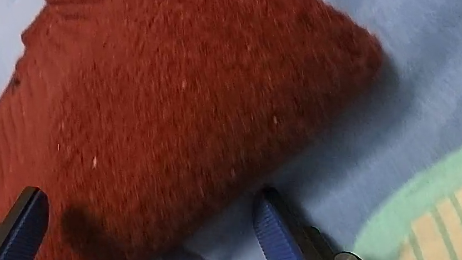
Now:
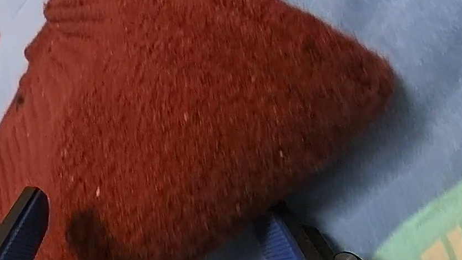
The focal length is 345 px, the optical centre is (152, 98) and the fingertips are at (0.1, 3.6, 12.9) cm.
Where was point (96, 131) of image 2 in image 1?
[94, 104]
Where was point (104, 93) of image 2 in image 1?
[103, 68]
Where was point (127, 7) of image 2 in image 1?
out of view
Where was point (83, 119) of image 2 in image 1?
[81, 93]
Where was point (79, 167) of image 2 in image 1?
[76, 139]
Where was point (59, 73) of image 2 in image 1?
[57, 54]
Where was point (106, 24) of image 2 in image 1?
[106, 4]
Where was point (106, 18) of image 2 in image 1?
out of view
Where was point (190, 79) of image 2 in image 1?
[188, 49]
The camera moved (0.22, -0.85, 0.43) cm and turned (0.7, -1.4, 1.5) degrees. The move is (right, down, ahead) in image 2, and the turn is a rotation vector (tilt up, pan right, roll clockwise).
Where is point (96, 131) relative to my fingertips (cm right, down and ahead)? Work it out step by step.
Same point in image 1: (94, 104)
Lens distortion: small
Without the rotation = (94, 104) rotated by (-0.7, 1.4, -1.5) degrees = (103, 110)
Shift in y = 110 - 131 = -21 px
Pixels from centre = 110 - 98 = 12 px
Depth = (focal length * move down - pixels from centre * move ahead) / shift = (345 * (-0.85) - 12 * 0.43) / (-21) = (-293.25 - 5.16) / (-21) = -298.41 / (-21) = 14.2 cm
Right of the camera = (x - centre x) * depth / focal length = (96 - 152) * 14.2 / 345 = -2.3 cm
Down from the camera = (y - centre y) * depth / focal length = (131 - 98) * 14.2 / 345 = 1.4 cm
Offset = (right, down, depth) - fingertips = (-2.3, 1.4, 14.2) - (0.1, 3.6, 12.9) = (-2.4, -2.2, 1.3) cm
Between the fingers? no
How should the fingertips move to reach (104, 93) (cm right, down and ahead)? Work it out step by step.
Same point in image 1: (103, 68)
Lens distortion: small
Without the rotation = (103, 68) rotated by (-0.7, 1.4, -1.5) degrees = (111, 74)
Shift in y = 74 - 93 = -19 px
Pixels from centre = 74 - 98 = -24 px
Depth = (focal length * move down - pixels from centre * move ahead) / shift = (345 * (-0.85) - (-24) * 0.43) / (-19) = (-293.25 - (-10.32)) / (-19) = -282.93 / (-19) = 14.9 cm
Right of the camera = (x - centre x) * depth / focal length = (104 - 152) * 14.9 / 345 = -2.1 cm
Down from the camera = (y - centre y) * depth / focal length = (93 - 98) * 14.9 / 345 = -0.2 cm
Offset = (right, down, depth) - fingertips = (-2.1, -0.2, 14.9) - (0.1, 3.6, 12.9) = (-2.2, -3.8, 2.0) cm
Between the fingers? no
